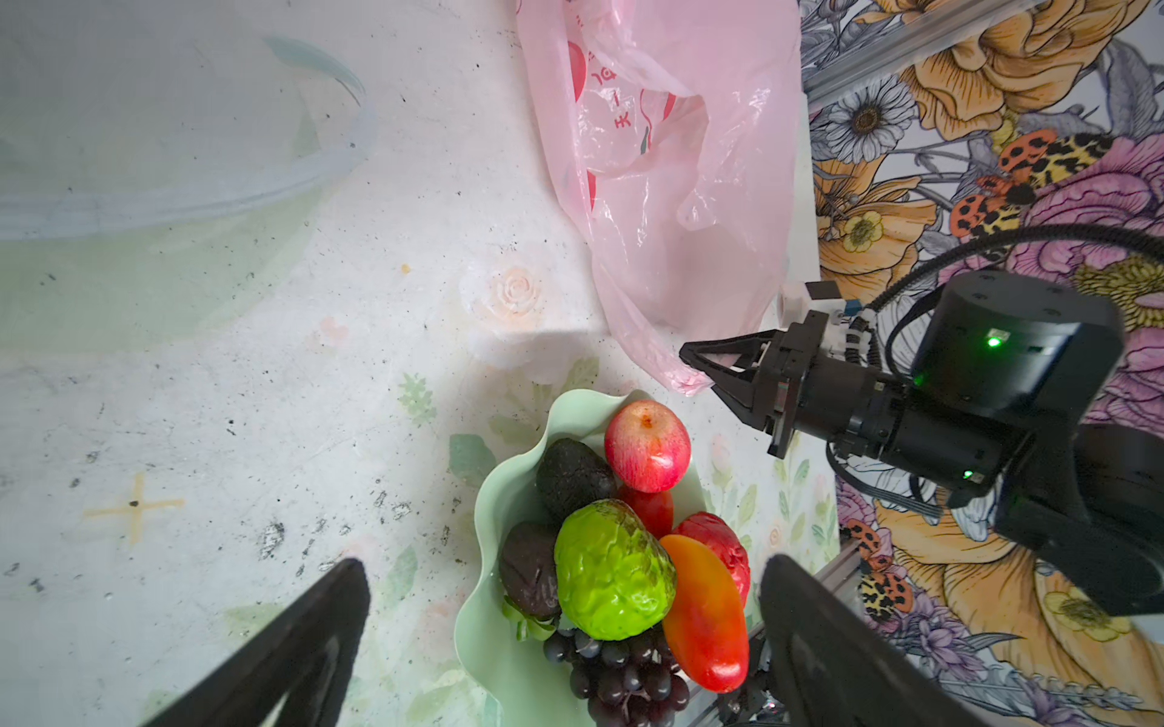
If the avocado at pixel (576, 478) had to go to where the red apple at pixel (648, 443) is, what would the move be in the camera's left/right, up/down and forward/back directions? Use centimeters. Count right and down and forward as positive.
[4.9, -2.6, -1.1]
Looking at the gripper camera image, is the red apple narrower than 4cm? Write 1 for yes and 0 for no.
0
